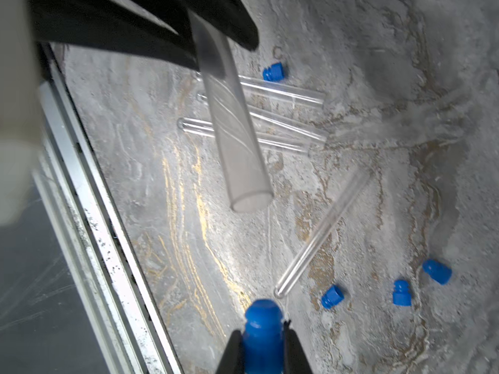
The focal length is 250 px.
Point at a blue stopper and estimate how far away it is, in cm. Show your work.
Pixel: (263, 343)
Edge pixels: (242, 340), (283, 339)
Size in the image = √((283 - 242)² + (340 - 339)²) = 41 px
Real size ≈ 1.4 cm
Depth = focal length · real size / size in the image = 250 · 1.4 / 41 = 8.5 cm
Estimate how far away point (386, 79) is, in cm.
24.8
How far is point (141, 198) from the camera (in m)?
0.29
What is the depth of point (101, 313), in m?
0.30
